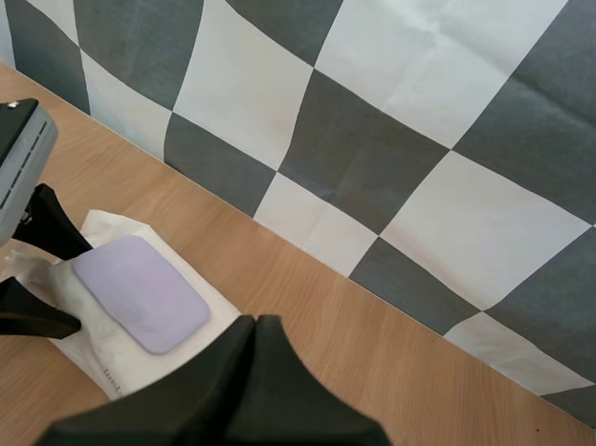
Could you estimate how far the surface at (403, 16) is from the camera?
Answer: 31.5 cm
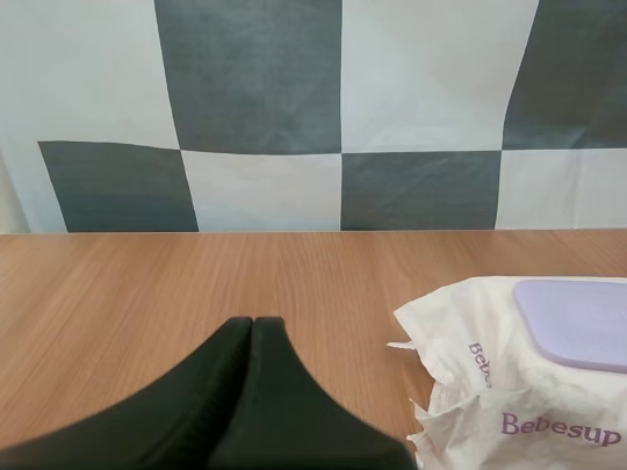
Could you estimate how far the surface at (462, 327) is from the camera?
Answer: 27.0 cm
